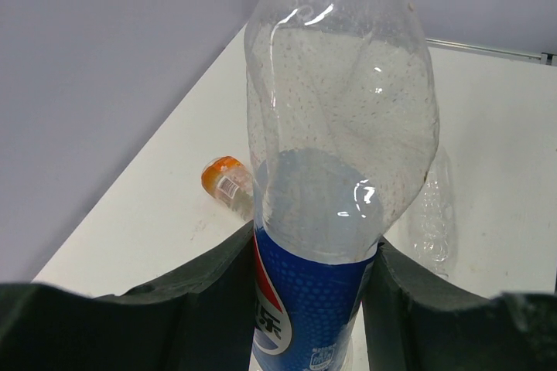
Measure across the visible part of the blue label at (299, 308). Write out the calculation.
True size ~ 3.6 cm
Edge pixels: (258, 298), (353, 322)
Size in pixels = sqrt((353 - 258)**2 + (322 - 298)**2) = 98 px
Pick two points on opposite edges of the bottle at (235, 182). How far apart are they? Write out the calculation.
True size ~ 6.2 cm
Edge pixels: (221, 202), (246, 169)
Size in pixels = sqrt((246 - 221)**2 + (202 - 169)**2) = 41 px
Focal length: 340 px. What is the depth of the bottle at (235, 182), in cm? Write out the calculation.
Distance = focal length * true size / size in pixels = 340 * 6.2 / 41 = 51.4 cm
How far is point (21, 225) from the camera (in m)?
0.485
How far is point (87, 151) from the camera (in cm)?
54.4
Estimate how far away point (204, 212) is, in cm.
53.9
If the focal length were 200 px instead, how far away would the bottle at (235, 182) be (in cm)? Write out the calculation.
Distance = focal length * true size / size in pixels = 200 * 6.2 / 41 = 30.2 cm
